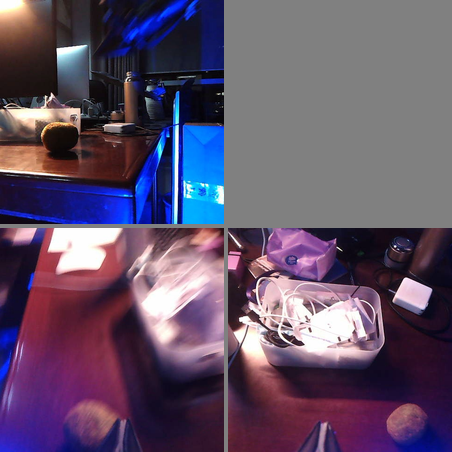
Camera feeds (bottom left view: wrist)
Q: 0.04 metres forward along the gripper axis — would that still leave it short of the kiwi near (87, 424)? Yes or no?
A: Yes.
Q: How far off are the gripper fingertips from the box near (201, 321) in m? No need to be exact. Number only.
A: 0.22
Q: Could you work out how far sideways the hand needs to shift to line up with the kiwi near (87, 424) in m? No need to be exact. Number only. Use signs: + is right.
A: -0.05
